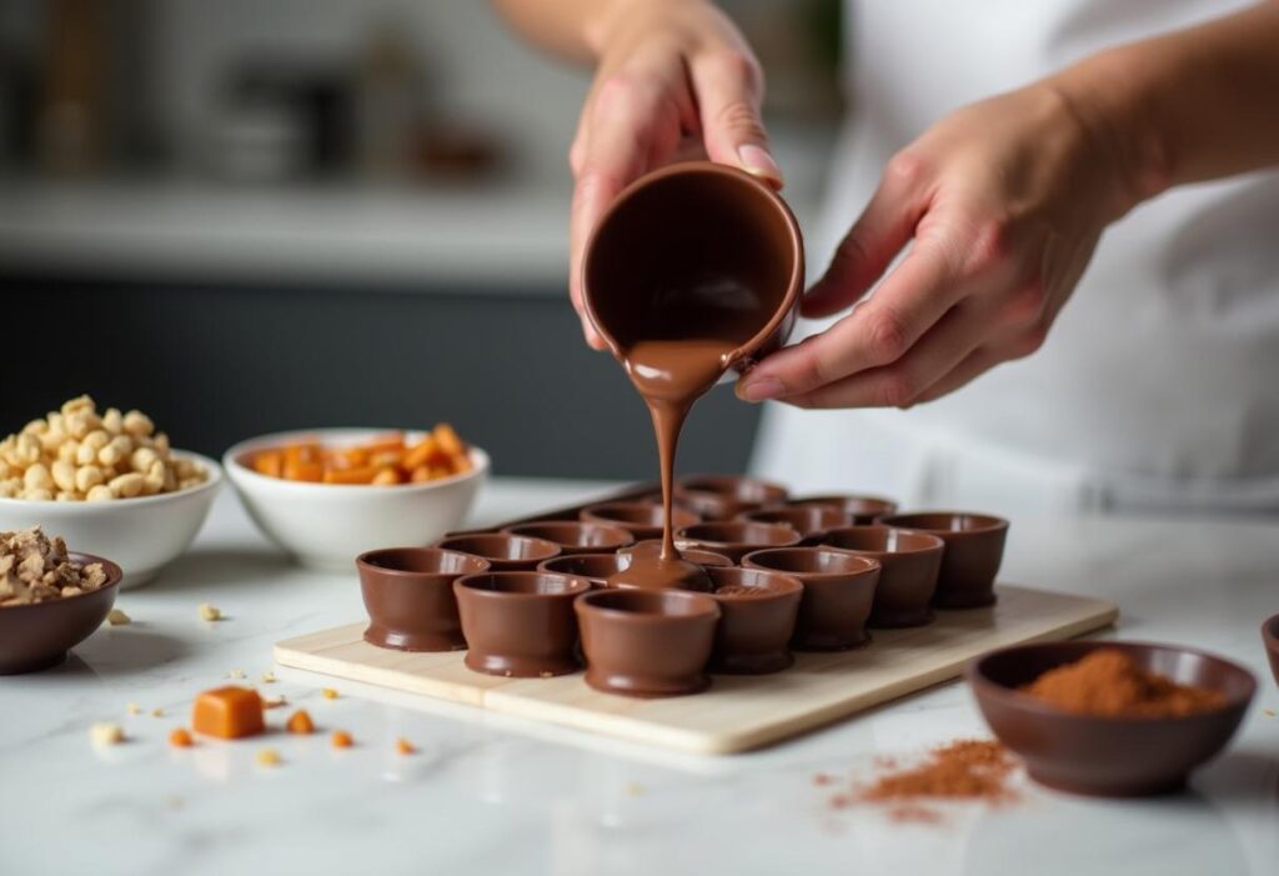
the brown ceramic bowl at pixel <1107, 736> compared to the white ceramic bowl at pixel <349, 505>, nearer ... The brown ceramic bowl
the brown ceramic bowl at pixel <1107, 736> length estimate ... 4.1 inches
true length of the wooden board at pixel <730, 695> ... 14.9 inches
